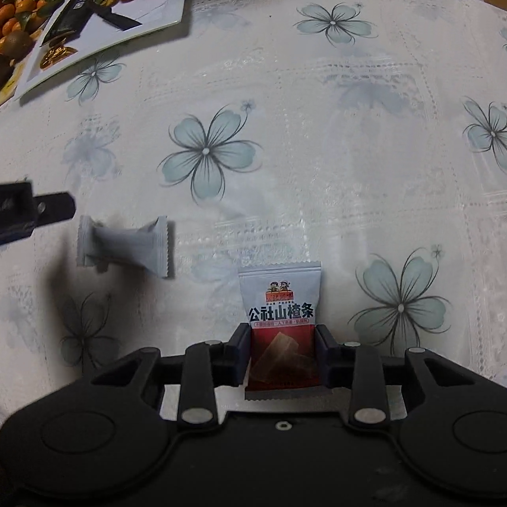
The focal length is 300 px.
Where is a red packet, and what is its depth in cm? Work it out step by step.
Location: (281, 295)
Endpoints: (279, 265), (287, 397)
Apparent span = sqrt((287 - 279)**2 + (397 - 265)**2) = 132 px
Real span ~ 6.7 cm
Depth = focal length * real span / apparent span = 300 * 6.7 / 132 = 15.2 cm
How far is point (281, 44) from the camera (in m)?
0.211
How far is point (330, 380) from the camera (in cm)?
9.9
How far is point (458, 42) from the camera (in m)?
0.206
